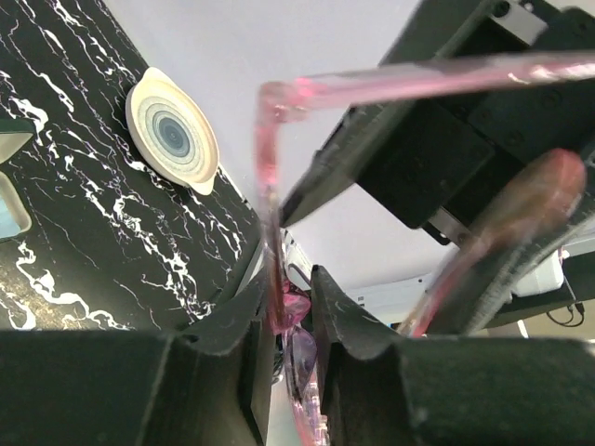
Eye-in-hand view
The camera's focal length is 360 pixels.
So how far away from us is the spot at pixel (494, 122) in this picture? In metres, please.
0.146 m.

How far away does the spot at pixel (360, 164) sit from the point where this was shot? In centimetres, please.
Its depth is about 13.9 cm.

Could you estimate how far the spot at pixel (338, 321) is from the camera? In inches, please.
3.5 in from the camera.

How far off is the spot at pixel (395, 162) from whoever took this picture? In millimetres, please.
It's about 165 mm away.

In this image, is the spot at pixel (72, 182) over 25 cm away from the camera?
Yes

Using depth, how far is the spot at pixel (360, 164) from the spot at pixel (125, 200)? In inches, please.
About 17.1 in.

